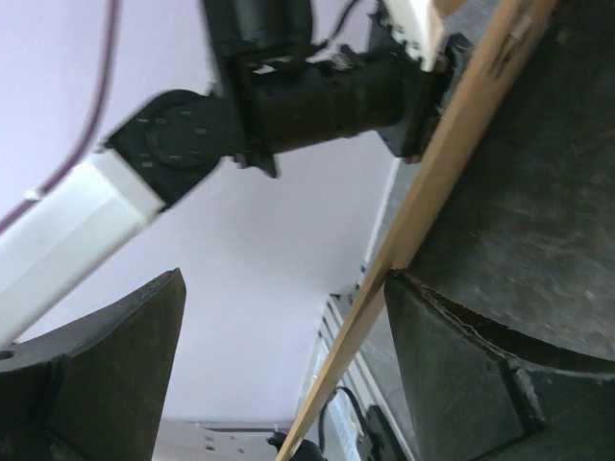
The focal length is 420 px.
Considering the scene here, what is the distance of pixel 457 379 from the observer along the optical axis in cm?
8.8

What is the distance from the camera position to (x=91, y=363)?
7.7 cm

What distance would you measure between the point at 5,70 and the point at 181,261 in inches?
12.26

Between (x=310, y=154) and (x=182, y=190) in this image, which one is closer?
(x=182, y=190)

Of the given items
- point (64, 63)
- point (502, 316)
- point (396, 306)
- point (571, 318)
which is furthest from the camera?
point (64, 63)

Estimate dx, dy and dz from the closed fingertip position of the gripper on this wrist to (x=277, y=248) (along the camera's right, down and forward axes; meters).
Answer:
(-0.037, 0.009, 0.475)

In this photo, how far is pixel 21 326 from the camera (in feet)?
0.849

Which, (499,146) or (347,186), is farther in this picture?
(347,186)

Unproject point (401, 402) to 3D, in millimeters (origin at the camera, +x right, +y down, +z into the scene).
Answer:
(99, 183, 443)

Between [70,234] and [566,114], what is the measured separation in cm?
33.8

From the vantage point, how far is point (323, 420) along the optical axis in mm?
621

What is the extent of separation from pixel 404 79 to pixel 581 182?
13.3cm

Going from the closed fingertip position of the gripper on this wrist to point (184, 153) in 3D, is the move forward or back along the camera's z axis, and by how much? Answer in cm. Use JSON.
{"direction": "forward", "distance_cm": 10.1}

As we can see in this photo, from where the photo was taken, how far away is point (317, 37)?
0.516 m

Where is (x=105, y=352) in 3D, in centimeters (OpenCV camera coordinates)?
(-4.2, 2.5, 8.3)

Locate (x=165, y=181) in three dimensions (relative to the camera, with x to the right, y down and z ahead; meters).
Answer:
(-0.088, -0.031, 0.254)

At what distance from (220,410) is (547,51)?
2.291 ft

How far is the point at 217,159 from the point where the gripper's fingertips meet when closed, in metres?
0.136

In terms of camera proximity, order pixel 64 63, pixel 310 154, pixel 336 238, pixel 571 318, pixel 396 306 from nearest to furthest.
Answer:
pixel 396 306
pixel 571 318
pixel 64 63
pixel 310 154
pixel 336 238

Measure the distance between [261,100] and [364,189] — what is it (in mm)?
375

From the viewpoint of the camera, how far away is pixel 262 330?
2.232 feet

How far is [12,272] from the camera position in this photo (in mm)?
248

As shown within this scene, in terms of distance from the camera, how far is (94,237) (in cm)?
25.4

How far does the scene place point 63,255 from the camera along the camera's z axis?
0.253 meters

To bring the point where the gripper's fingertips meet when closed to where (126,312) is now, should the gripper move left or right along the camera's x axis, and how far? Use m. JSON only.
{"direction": "left", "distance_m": 0.036}

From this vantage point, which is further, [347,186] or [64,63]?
[347,186]

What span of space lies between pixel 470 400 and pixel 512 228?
0.906ft
